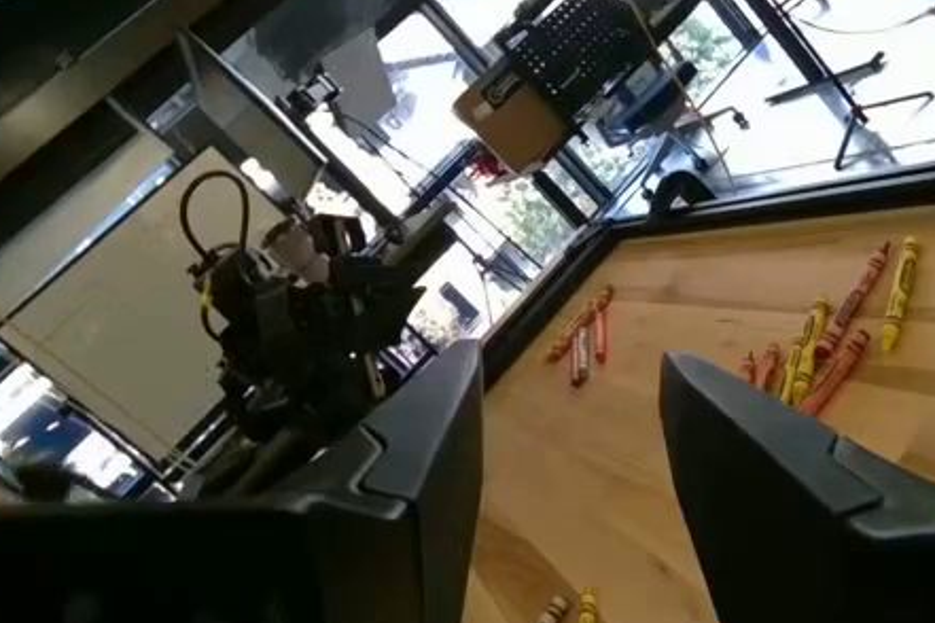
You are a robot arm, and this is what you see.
If the gripper's shell got scuffed by the red crayon at pixel <838, 327>, which side, right or left in the camera's view, would the scuff most likely be on? right
Gripper yanks the yellow crayon at pixel <904, 280> sideways, camera view: which way does it go, right or left? left
